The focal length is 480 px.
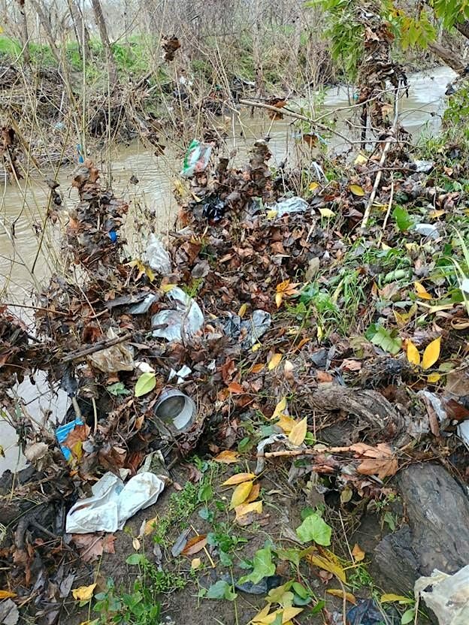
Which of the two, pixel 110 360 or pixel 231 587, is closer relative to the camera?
pixel 231 587

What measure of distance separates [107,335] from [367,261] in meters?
1.49

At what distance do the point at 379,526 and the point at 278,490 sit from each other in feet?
1.34

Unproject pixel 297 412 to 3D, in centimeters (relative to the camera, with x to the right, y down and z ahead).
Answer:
(27, 43, 204)

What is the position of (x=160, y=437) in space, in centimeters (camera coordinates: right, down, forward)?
(-34, 58, 222)

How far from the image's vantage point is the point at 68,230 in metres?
2.53

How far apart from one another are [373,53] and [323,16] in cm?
193

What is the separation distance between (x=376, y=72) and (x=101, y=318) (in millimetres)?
3113

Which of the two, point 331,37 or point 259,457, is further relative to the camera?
point 331,37

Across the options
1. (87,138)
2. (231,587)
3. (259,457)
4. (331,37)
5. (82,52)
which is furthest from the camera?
(331,37)

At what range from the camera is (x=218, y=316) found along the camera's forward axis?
2.80 m

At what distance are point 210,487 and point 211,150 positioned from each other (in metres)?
2.51

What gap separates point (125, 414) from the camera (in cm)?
221

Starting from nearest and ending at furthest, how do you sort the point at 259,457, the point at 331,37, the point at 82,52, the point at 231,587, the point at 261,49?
the point at 231,587 < the point at 259,457 < the point at 82,52 < the point at 331,37 < the point at 261,49

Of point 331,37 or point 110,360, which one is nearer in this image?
point 110,360

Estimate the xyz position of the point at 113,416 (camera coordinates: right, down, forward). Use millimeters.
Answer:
(-553, 475, 2176)

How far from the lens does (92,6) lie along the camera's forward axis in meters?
5.02

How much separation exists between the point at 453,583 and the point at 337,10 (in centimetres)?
417

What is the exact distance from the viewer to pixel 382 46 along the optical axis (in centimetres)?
393

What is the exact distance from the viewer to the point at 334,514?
5.66ft

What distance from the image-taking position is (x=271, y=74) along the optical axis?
5.88 m

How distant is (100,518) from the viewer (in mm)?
1928

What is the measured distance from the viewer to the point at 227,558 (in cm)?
170
